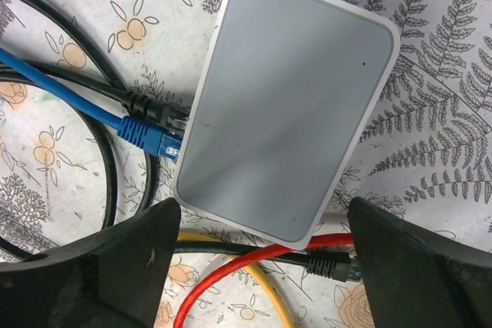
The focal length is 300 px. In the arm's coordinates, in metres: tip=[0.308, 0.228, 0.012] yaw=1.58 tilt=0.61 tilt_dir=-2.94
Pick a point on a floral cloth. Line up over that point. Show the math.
Floral cloth: pixel (450, 164)
Where the gripper would land: (263, 203)
Gap right in the picture ≈ 0.089 m
Gap up in the picture ≈ 0.021 m
Picture right, in the arm's axes = (cos(yaw), sin(yaw)) = (cos(1.58), sin(1.58)) = (-0.009, 1.000)
Picture up, in the arm's axes = (-sin(yaw), cos(yaw)) = (-1.000, -0.009)
Move = gap right × picture right + gap up × picture up = 0.089 × (-0.009, 1.000) + 0.021 × (-1.000, -0.009) = (-0.022, 0.089) m
Target = tip + move = (0.308, 0.228) + (-0.022, 0.089) = (0.286, 0.317) m
Length of the move = √((-0.022)² + 0.089²) = 0.092 m
Lined up before the move (within 0.02 m)? 0.092 ≥ 0.02, so no
